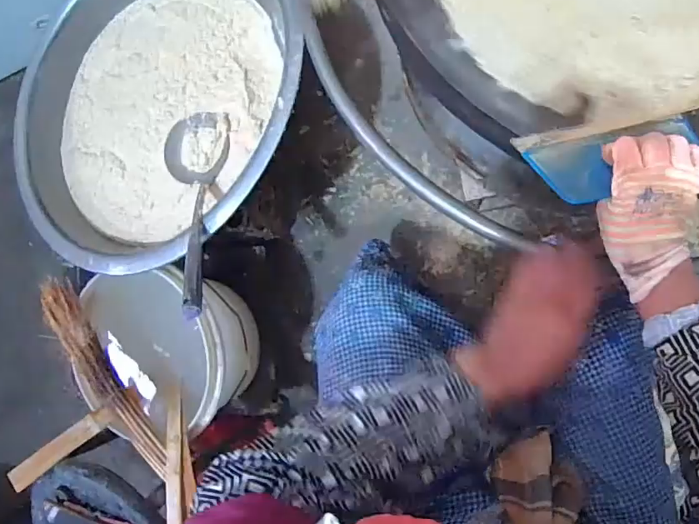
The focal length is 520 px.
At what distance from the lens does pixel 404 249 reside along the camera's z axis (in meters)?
0.989

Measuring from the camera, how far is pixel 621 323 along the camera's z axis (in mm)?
458

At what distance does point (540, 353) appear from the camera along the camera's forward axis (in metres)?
0.404

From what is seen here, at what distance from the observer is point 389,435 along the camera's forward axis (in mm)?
375

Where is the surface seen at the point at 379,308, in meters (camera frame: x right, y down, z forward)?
(0.034, 0.054, 0.595)

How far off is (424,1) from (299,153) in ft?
1.984

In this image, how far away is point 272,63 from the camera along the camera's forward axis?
2.542 ft

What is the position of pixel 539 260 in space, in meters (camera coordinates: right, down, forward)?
(0.170, 0.000, 0.439)

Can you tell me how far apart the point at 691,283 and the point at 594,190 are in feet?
0.371

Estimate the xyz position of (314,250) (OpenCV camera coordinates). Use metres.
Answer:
(-0.070, -0.022, 1.025)

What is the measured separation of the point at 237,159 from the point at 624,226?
55.6 cm

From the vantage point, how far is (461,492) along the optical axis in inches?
18.03

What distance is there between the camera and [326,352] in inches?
23.35

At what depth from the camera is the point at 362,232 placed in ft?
3.286

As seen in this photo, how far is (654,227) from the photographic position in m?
0.337
